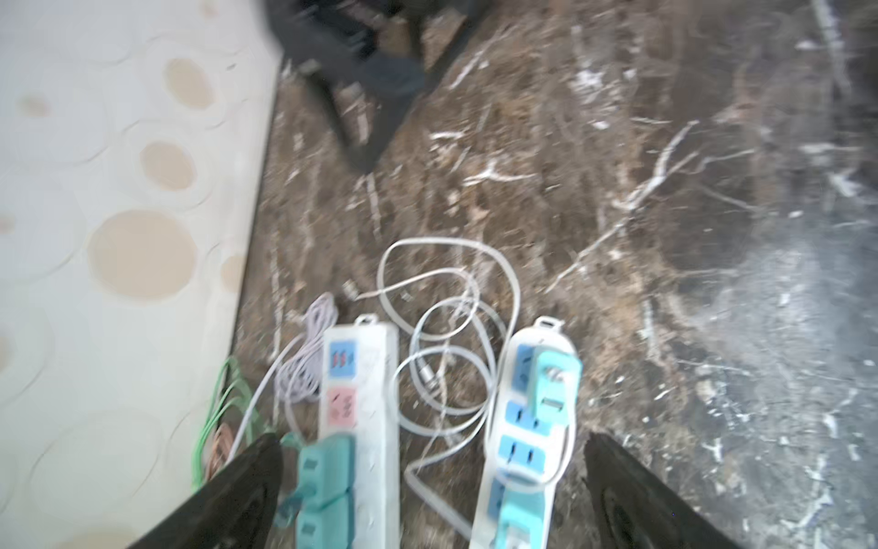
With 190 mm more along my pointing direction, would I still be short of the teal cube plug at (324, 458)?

No

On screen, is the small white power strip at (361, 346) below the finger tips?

No.

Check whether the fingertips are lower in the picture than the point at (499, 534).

No.

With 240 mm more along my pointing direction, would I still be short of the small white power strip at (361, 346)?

No

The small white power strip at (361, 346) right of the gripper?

No

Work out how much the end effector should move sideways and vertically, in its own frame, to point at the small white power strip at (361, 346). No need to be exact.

You'd move 7 cm to the left and 11 cm down.

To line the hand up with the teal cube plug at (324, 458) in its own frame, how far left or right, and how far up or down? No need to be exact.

The in-plane displacement from the gripper axis to the teal cube plug at (324, 458) amounts to 9 cm to the left and 15 cm down.

